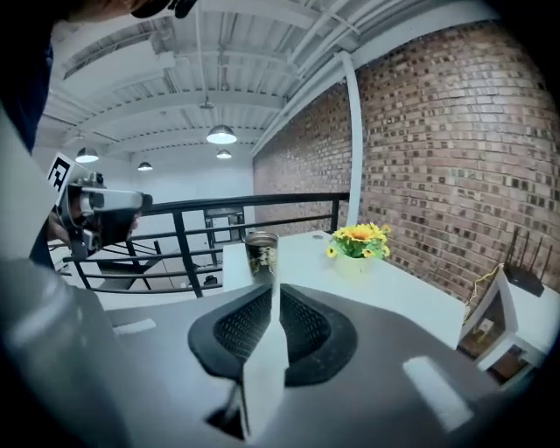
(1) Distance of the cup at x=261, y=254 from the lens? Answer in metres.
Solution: About 0.28 m
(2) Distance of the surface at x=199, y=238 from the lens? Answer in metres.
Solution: About 4.76 m
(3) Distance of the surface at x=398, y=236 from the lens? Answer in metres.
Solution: About 0.83 m
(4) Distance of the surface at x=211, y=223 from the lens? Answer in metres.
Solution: About 5.49 m
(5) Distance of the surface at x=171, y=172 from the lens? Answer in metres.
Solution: About 3.92 m
